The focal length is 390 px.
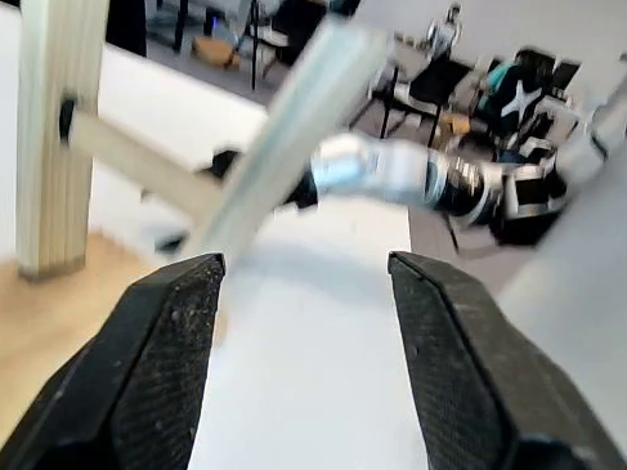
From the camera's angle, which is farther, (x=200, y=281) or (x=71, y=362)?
(x=200, y=281)

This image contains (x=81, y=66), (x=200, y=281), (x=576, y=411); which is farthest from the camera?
(x=81, y=66)

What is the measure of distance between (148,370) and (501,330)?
56 mm

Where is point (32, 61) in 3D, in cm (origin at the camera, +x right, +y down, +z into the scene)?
(-14.5, -9.0, 19.6)

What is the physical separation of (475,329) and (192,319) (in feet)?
0.175

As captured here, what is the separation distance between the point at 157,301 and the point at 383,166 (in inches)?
14.44

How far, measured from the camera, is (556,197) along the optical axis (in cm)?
41.7

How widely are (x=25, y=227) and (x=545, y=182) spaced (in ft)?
1.523

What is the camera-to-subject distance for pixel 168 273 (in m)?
0.078

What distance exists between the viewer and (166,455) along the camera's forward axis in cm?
6.5

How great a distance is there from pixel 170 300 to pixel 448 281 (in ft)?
0.168

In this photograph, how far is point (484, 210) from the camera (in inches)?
17.08

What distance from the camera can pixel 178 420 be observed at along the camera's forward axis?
70mm

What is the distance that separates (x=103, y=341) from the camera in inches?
2.36

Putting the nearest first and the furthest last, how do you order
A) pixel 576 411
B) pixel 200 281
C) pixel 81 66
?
pixel 576 411
pixel 200 281
pixel 81 66

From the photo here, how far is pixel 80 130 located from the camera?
21.7cm

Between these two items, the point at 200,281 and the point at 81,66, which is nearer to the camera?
the point at 200,281

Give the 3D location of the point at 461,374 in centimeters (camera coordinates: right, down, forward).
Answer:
(2.3, 2.2, 6.2)

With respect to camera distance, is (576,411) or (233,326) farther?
(233,326)

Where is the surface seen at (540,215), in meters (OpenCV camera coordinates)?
(0.233, -0.020, 0.416)

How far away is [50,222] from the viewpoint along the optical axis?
0.777 ft

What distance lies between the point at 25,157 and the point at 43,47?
0.062m

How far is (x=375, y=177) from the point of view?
407 millimetres
